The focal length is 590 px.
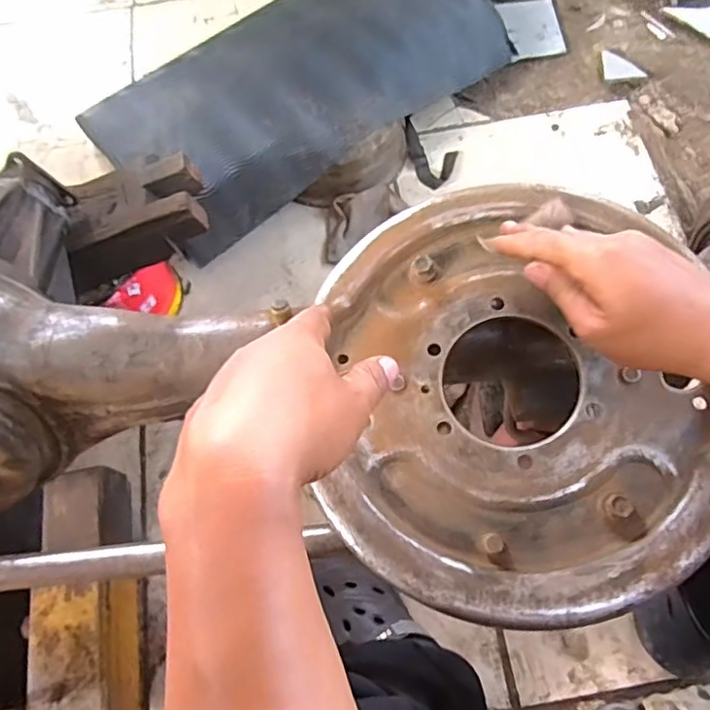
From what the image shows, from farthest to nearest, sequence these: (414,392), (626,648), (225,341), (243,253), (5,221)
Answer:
(243,253) > (626,648) > (5,221) > (225,341) > (414,392)

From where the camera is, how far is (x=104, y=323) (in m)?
0.46

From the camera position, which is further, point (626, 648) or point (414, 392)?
point (626, 648)

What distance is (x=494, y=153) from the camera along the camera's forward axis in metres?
0.91

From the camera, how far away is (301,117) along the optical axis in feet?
2.55

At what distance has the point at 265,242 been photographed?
2.848 ft

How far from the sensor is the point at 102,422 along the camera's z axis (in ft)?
1.60

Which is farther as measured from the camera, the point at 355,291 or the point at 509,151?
the point at 509,151

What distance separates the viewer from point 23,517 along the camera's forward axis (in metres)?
0.71

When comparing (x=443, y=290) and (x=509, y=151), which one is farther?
(x=509, y=151)

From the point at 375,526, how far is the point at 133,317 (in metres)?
0.26

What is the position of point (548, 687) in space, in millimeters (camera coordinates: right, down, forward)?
(210, 359, 646)

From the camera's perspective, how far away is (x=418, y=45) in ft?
2.75

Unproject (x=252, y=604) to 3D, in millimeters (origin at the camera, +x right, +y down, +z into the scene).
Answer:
(-35, 86, 209)

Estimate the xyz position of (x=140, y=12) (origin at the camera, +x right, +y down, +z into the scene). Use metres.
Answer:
(-0.373, -0.597, 1.033)

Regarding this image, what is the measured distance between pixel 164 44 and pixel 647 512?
1.03 metres

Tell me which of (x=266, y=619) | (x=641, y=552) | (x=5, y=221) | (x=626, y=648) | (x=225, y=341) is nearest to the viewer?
(x=266, y=619)

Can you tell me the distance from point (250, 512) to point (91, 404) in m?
0.30

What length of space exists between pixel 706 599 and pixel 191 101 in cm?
85.1

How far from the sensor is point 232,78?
0.82 meters

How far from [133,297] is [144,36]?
546 millimetres

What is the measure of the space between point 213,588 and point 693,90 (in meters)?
1.05

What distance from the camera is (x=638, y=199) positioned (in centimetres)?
86.1
